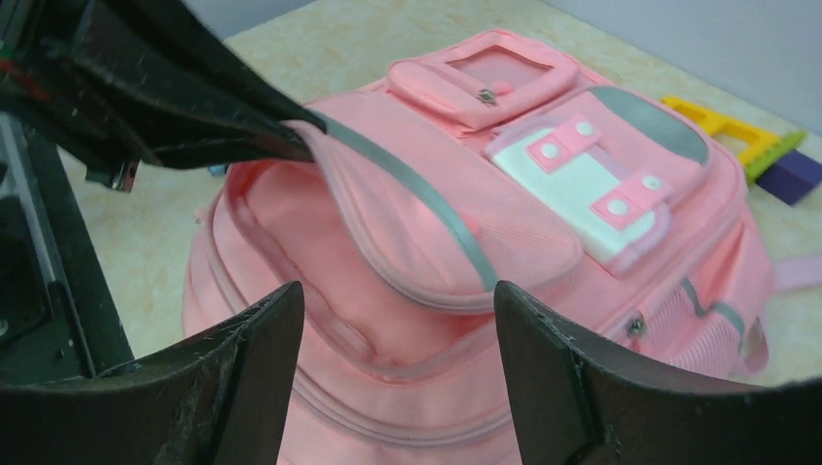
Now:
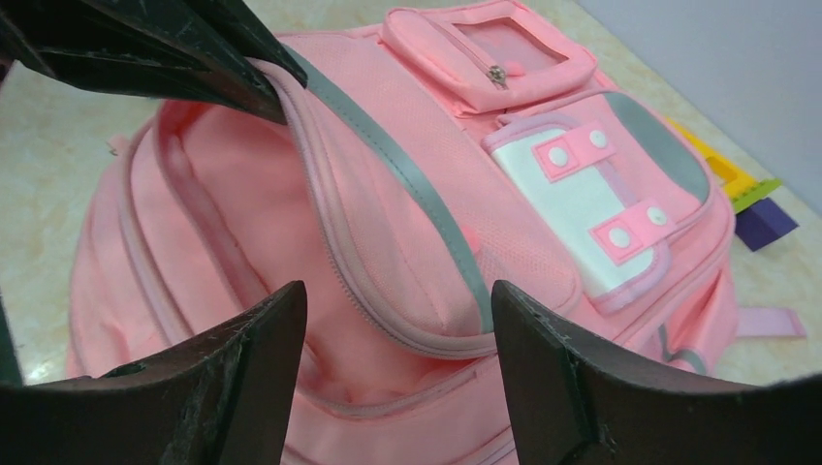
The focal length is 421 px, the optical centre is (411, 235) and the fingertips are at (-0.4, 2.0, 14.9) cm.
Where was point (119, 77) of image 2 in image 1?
[201, 156]
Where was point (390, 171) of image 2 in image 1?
[400, 184]
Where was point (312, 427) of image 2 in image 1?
[371, 392]
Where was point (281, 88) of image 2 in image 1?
[307, 137]
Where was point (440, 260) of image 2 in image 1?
[445, 242]
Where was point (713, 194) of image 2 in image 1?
[715, 155]
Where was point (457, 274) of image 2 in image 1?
[460, 250]
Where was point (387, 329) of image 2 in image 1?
[412, 298]
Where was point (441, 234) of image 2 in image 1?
[445, 224]
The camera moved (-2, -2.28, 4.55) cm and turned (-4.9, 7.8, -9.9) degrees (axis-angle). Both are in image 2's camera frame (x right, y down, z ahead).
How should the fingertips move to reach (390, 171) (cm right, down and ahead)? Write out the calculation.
In image 1: (400, 184)
Lens distortion: small
Without the rotation = (400, 184) rotated by (4.9, -7.8, 9.9) degrees = (354, 140)
Shift in x = 354 - 390 = -36 px
Pixels from centre = 354 - 411 = -57 px
Depth = (focal length * move right - pixels from centre * move ahead) / shift = (421 * (-2) - (-57) * 4.55) / (-36) = (-842 - (-259.35)) / (-36) = -582.65 / (-36) = 16.2 cm
Right of the camera = (x - centre x) * depth / focal length = (390 - 411) * 16.2 / 421 = -0.8 cm
Down from the camera = (y - centre y) * depth / focal length = (171 - 235) * 16.2 / 421 = -2.5 cm
Offset = (right, down, depth) - fingertips = (-0.8, -2.5, 16.2) - (-0.4, 2.0, 14.9) = (-0.4, -4.5, 1.3) cm
Between the fingers? no
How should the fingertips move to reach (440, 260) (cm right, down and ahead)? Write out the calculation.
In image 1: (445, 242)
Lens distortion: small
Without the rotation = (445, 242) rotated by (4.9, -7.8, 9.9) degrees = (389, 207)
Shift in y = 207 - 260 = -53 px
Pixels from centre = 207 - 235 = -28 px
Depth = (focal length * move down - pixels from centre * move ahead) / shift = (421 * (-2.28) - (-28) * 4.55) / (-53) = (-959.88 - (-127.4)) / (-53) = -832.48 / (-53) = 15.7 cm
Right of the camera = (x - centre x) * depth / focal length = (440 - 411) * 15.7 / 421 = 1.1 cm
Down from the camera = (y - centre y) * depth / focal length = (260 - 235) * 15.7 / 421 = 0.9 cm
Offset = (right, down, depth) - fingertips = (1.1, 0.9, 15.7) - (-0.4, 2.0, 14.9) = (1.5, -1.1, 0.8) cm
Between the fingers? maybe
